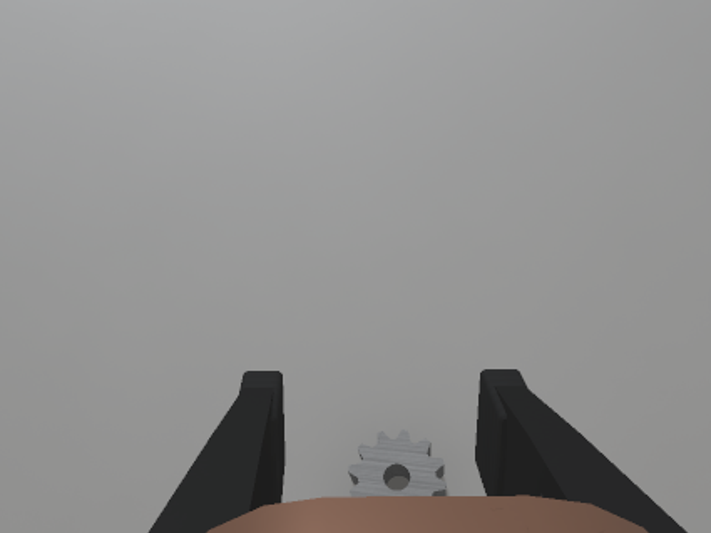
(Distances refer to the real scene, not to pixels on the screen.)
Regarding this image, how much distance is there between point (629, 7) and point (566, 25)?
2.6 centimetres

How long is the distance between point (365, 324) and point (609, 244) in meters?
0.089

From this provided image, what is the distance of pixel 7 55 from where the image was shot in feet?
1.163

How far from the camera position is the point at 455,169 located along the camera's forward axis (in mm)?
311

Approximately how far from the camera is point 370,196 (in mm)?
309

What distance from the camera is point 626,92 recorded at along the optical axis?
12.56 inches

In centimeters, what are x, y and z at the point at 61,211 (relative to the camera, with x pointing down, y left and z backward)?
(-2.1, 11.4, -31.8)

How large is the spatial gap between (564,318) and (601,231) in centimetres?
3.6

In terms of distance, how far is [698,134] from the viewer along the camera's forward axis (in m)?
0.309

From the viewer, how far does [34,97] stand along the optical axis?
1.127ft

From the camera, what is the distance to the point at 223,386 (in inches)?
11.09

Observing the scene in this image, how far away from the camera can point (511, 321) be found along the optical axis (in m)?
0.283

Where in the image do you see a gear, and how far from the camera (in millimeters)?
(397, 465), 249 millimeters

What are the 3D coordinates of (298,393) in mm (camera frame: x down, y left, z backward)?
(43, 19, -279)
